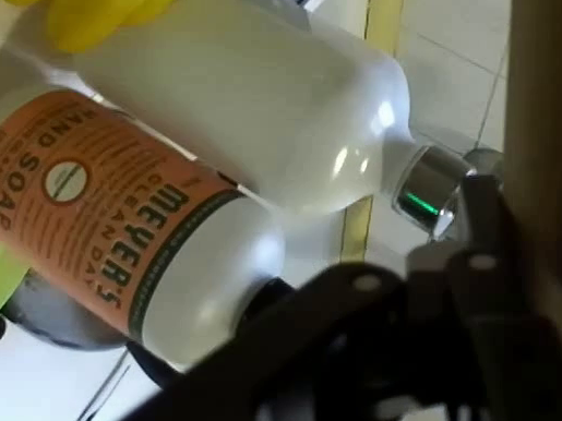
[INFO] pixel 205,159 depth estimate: 13 inches.
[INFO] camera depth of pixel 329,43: 12 inches.
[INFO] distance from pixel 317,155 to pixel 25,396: 25 inches.
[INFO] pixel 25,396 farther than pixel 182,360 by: 21 inches.
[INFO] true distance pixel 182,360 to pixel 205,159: 3 inches.
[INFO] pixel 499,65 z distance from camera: 25 inches.
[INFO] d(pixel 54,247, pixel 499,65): 17 inches.
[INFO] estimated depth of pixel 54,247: 12 inches.
